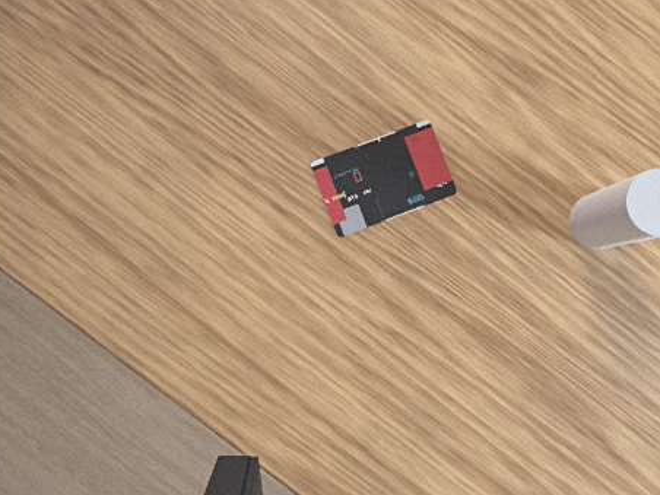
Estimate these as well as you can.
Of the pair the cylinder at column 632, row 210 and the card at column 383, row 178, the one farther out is the card.
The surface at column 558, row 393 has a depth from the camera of 13.6 inches.
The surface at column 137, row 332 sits 13.5 inches from the camera.
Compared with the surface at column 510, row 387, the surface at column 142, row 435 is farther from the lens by 22.4 inches.
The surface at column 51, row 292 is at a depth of 13.6 inches.
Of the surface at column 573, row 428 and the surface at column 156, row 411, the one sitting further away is the surface at column 156, row 411.
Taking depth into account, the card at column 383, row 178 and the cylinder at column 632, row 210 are 5.9 inches apart.
